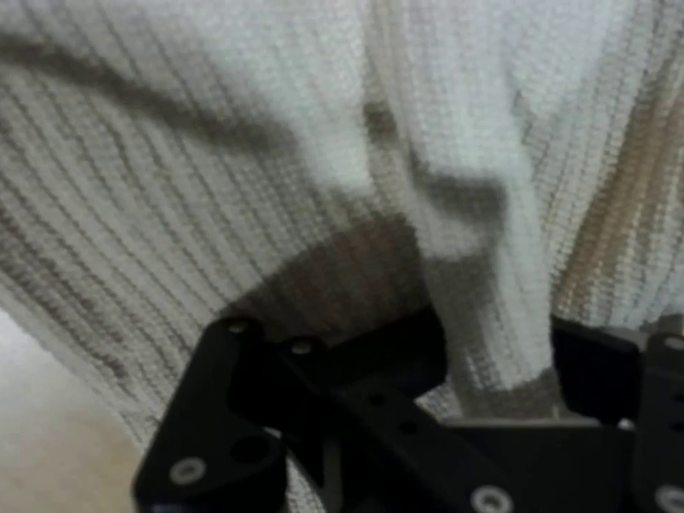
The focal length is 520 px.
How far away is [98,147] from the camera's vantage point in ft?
0.377

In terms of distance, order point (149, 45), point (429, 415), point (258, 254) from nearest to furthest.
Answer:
point (429, 415), point (149, 45), point (258, 254)

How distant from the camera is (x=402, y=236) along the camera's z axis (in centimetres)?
13.1

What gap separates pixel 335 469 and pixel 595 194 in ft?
0.317

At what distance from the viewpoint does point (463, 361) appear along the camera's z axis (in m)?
0.133

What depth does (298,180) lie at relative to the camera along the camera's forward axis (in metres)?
0.122

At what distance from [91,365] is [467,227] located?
9.9 cm

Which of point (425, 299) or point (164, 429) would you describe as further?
point (425, 299)

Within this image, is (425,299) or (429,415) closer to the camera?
(429,415)

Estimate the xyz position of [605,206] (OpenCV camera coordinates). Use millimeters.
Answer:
(71, -13, 137)

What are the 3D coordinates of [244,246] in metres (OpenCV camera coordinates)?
(-0.023, -0.002, 0.126)

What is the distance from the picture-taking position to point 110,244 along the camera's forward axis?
4.85 inches

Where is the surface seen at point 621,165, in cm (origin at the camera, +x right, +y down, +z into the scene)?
(7.3, -2.4, 13.4)

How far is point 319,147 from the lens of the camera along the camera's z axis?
0.120 meters

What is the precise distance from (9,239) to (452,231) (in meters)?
0.100

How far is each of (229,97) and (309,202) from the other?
2.9 cm

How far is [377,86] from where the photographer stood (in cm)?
11.8

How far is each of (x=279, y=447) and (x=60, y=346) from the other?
73 millimetres

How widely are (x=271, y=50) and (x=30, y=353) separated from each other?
10.1cm

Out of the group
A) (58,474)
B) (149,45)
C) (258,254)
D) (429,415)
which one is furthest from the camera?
(58,474)

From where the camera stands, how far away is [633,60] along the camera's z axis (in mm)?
125

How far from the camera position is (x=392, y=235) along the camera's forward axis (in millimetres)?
130
